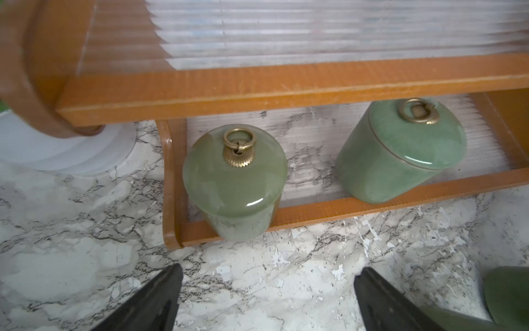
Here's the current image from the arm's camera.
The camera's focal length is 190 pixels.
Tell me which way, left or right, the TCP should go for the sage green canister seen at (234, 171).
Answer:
left
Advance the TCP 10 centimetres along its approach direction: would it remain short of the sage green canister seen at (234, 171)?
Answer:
no
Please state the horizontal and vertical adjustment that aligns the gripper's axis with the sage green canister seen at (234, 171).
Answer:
left by 2.2 centimetres / up by 3.1 centimetres
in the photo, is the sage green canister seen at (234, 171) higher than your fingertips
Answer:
yes
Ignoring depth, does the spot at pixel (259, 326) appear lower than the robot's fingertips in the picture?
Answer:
yes
